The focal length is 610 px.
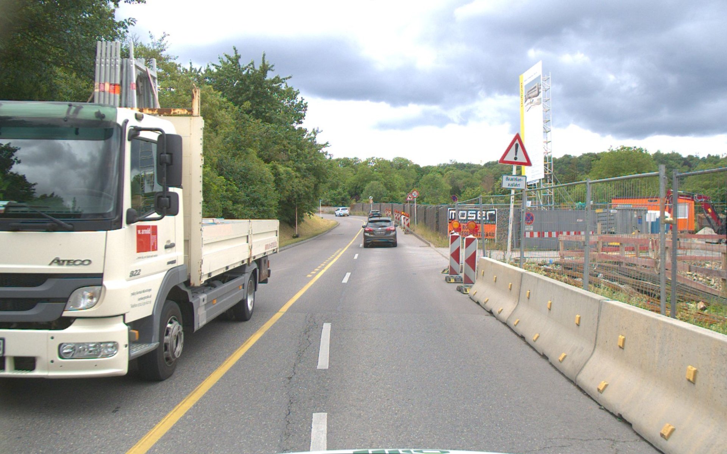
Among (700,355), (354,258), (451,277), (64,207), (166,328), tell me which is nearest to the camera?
(700,355)

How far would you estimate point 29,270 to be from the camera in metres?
5.19

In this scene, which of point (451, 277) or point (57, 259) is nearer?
point (57, 259)

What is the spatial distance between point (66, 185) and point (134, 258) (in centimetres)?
198

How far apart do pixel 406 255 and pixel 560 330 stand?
61.0 feet

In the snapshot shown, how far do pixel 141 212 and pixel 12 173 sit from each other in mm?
2344

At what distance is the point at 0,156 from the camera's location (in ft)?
21.5

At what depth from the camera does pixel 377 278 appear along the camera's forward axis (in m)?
16.6

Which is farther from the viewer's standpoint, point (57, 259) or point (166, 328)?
point (166, 328)

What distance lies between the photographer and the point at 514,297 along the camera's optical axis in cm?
994

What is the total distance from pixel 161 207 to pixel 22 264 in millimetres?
1580

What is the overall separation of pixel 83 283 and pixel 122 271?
13.2 inches

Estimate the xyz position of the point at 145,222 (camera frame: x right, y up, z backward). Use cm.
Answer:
(-198, 1, -541)

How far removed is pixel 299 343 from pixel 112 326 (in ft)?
10.3

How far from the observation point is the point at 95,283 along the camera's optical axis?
520cm

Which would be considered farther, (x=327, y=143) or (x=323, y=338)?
(x=327, y=143)

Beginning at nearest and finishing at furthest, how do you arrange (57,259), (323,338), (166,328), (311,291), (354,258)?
(57,259), (166,328), (323,338), (311,291), (354,258)

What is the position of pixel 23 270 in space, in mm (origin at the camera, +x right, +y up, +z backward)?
(-2923, -383, -5166)

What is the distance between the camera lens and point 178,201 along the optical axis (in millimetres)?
5564

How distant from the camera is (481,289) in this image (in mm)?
12270

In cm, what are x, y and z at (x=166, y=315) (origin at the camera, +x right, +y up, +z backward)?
(-198, -86, -597)

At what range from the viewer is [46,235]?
5165 millimetres

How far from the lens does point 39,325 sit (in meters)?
5.17
